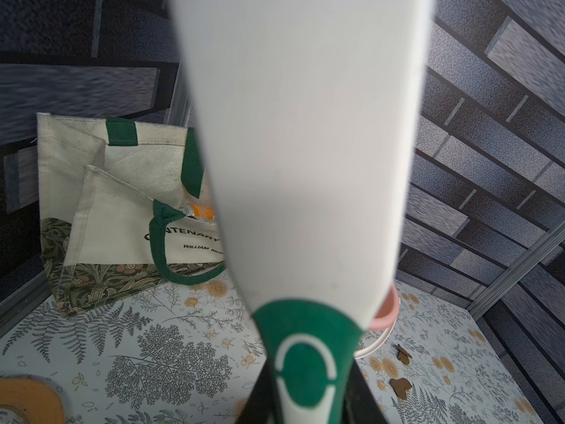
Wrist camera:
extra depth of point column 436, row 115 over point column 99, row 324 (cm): 24.0
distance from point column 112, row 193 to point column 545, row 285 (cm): 116.5
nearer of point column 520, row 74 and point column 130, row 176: point column 130, row 176
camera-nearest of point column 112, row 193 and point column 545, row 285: point column 112, row 193
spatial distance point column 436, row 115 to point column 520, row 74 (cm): 21.9
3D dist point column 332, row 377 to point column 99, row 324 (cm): 42.5
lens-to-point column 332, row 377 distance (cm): 5.6
